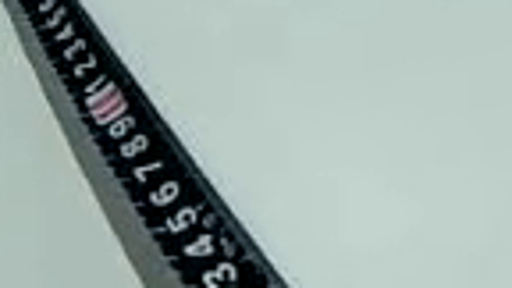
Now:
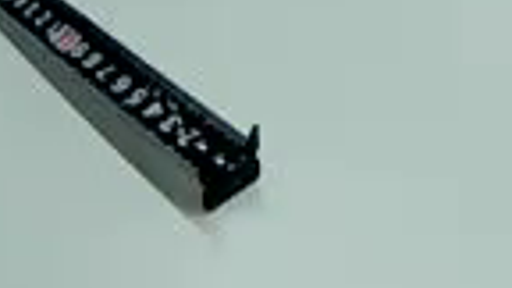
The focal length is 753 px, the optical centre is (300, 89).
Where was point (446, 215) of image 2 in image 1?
out of view
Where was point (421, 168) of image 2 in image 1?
out of view
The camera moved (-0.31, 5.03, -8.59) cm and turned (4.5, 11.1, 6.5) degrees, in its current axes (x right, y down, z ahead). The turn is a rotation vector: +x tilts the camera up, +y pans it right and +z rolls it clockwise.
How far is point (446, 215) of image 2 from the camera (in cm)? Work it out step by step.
In image 1: out of view, so can't triangulate
Depth ≈ 23.8 cm
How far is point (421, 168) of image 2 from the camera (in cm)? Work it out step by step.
In image 1: out of view, so can't triangulate
Depth ≈ 25.3 cm
